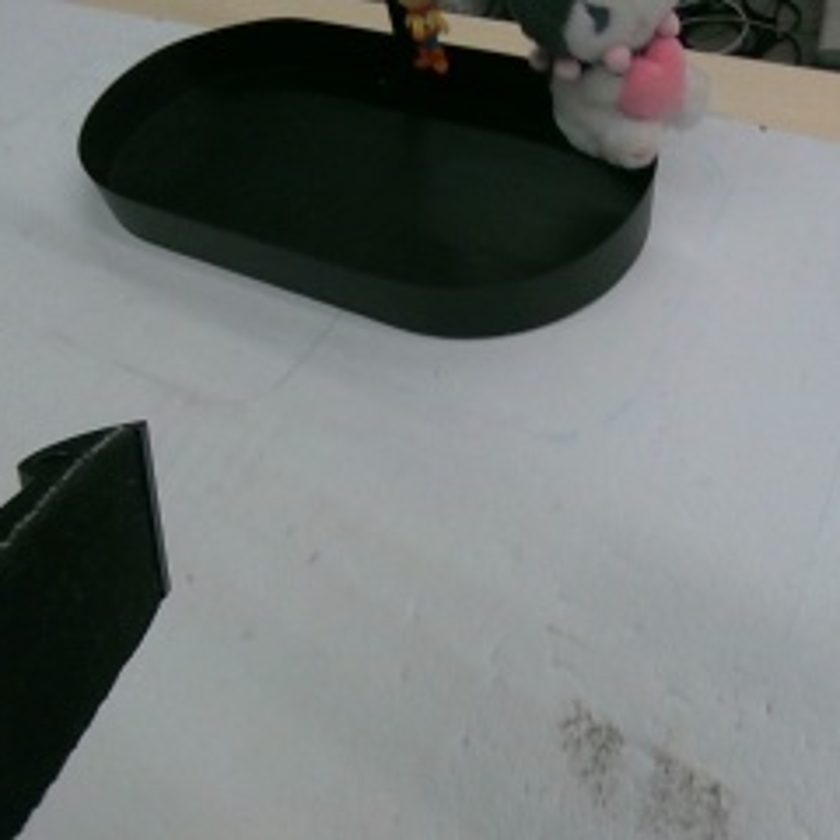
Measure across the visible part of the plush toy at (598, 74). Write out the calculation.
Real size ≈ 4.7 cm
Edges: (553, 93), (676, 43)
Size in the image = √((676 − 553)² + (93 − 43)²) = 133 px
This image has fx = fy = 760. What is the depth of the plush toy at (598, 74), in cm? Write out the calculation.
Distance from the camera = focal length × real size ÷ size in the image = 760 × 4.7 ÷ 133 = 26.9 cm
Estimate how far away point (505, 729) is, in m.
0.22
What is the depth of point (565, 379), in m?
0.29
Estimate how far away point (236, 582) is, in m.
0.26
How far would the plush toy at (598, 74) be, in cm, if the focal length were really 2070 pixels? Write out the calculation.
Distance from the camera = focal length × real size ÷ size in the image = 2070 × 4.7 ÷ 133 = 73.2 cm
